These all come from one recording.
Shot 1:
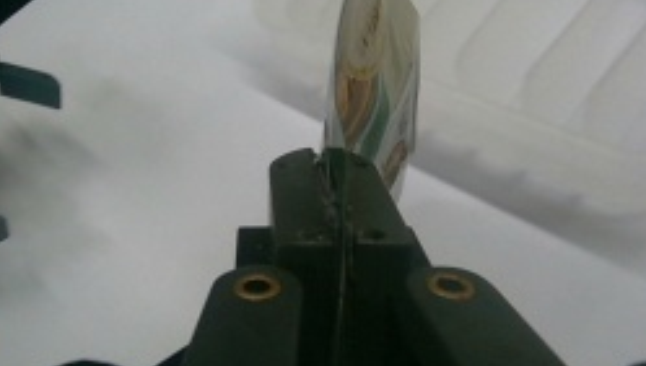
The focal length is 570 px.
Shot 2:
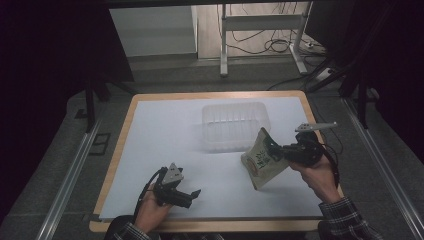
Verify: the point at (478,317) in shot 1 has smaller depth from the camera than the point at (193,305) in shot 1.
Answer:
Yes.
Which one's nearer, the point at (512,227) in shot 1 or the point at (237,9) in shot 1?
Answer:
The point at (512,227) in shot 1.
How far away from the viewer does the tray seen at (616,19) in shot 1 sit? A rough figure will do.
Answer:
254 millimeters.
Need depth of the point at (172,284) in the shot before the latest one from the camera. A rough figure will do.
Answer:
289 millimeters.
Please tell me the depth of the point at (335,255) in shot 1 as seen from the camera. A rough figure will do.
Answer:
81 millimeters.
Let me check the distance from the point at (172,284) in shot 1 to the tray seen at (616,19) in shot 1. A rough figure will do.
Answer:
242 millimeters.
